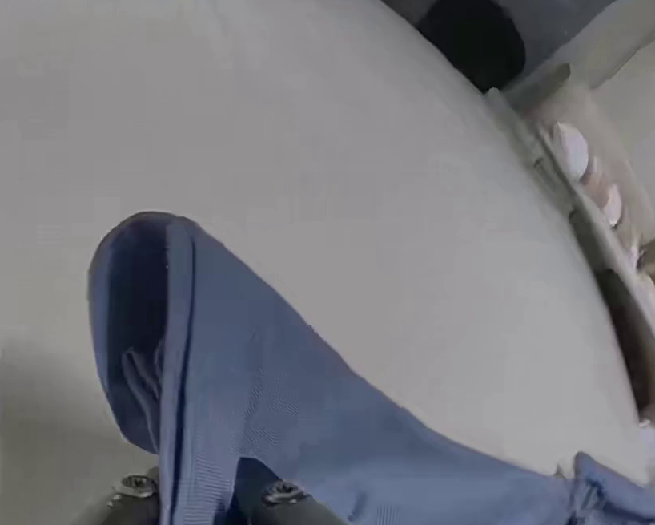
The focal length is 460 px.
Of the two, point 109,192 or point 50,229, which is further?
point 109,192

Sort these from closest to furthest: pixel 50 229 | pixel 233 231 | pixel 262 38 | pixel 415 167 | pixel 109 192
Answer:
pixel 50 229 < pixel 109 192 < pixel 233 231 < pixel 262 38 < pixel 415 167

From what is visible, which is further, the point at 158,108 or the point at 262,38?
the point at 262,38

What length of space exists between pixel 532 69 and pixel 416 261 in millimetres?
3152

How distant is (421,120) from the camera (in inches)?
25.65

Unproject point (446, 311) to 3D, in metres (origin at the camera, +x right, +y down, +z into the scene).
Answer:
(0.104, 0.041, 0.391)

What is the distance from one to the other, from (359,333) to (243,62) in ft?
0.85

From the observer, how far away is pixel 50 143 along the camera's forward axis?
0.664 ft

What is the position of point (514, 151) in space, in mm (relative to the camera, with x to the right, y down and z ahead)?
(517, -296, 1172)

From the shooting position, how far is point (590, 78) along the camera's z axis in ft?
9.42

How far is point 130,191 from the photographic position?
0.23 metres

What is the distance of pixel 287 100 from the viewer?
39.3cm

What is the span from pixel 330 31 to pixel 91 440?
62.3 cm

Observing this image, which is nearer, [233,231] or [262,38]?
[233,231]

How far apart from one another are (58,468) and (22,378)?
3.8 cm

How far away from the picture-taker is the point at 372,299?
1.056 feet

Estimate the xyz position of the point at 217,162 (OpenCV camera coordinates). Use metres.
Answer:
(-0.070, -0.065, 0.284)

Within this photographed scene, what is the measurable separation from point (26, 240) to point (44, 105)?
0.09m

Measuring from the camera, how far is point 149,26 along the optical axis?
1.041ft

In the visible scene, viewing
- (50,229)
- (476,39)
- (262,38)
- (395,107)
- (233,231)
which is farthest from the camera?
(476,39)

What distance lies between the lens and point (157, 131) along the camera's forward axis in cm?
26.1

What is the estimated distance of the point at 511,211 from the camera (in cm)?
75.1

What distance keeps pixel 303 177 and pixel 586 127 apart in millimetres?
3313
